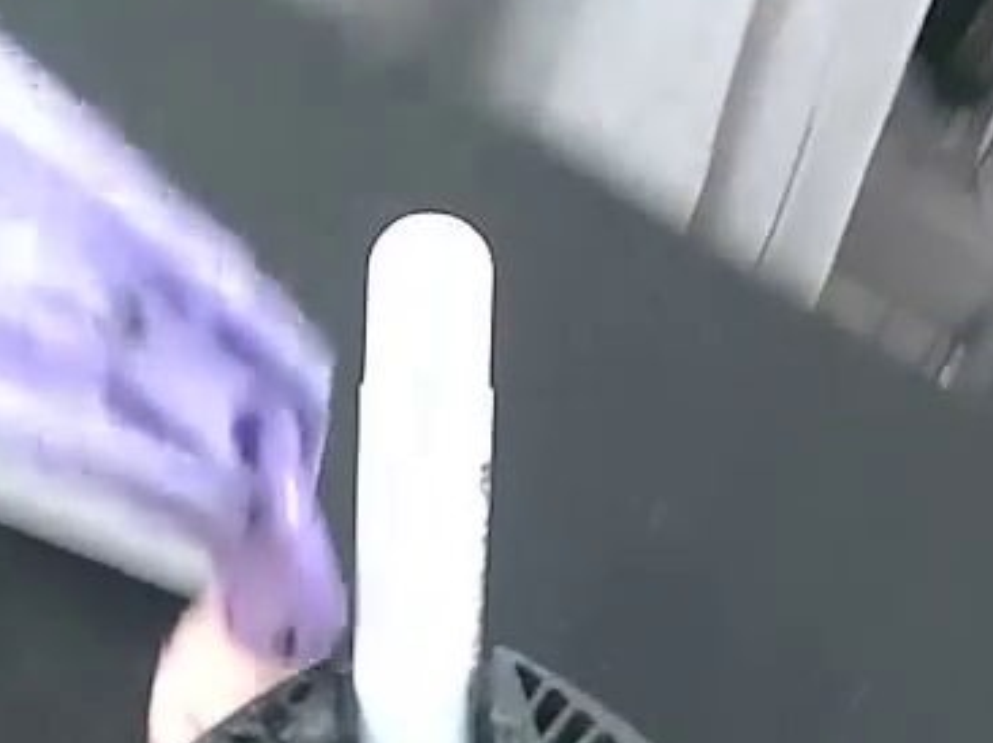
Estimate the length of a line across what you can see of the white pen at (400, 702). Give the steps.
Physical size ≈ 1.2 cm
Edge pixels: (358, 701), (469, 704)
Size in the image = √((469 - 358)² + (704 - 701)²) = 111 px
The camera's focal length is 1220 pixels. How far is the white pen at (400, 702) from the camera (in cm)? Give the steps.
Depth = focal length · physical size / size in the image = 1220 · 1.2 / 111 = 13.2 cm
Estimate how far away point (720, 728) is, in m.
0.304
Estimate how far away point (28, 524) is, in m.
0.288
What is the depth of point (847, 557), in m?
0.332
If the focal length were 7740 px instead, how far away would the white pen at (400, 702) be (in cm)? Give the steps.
Depth = focal length · physical size / size in the image = 7740 · 1.2 / 111 = 83.7 cm
